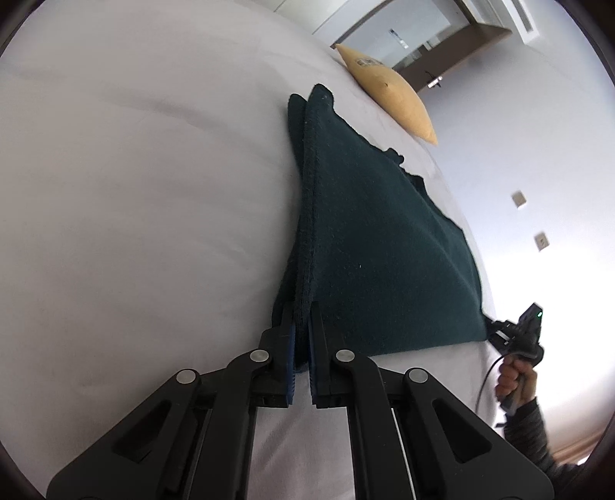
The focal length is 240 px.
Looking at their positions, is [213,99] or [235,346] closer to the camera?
[235,346]

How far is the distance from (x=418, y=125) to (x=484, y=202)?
1.23m

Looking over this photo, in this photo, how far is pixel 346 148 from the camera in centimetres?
21.7

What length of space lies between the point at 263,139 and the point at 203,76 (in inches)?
3.85

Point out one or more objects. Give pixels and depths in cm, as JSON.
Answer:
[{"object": "dark green fleece garment", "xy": [377, 246], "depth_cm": 18.0}, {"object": "yellow pillow", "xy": [388, 96], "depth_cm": 58.7}]

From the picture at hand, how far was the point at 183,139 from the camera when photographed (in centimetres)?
12.6

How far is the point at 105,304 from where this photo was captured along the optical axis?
6.7 cm

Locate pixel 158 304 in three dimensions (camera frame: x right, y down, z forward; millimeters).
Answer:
(-57, 22, 83)

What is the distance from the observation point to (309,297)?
0.12m

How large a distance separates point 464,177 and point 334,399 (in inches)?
84.67

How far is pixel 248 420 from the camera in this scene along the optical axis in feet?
0.17

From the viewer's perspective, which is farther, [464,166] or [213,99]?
[464,166]

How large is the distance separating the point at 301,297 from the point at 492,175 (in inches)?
81.41

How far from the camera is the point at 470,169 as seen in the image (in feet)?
5.06

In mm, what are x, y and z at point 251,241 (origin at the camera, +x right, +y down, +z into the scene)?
(-27, -4, 129)

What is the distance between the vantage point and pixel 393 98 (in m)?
0.59

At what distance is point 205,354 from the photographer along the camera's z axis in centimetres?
8.7

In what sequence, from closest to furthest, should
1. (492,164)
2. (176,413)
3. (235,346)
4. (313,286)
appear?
1. (176,413)
2. (235,346)
3. (313,286)
4. (492,164)
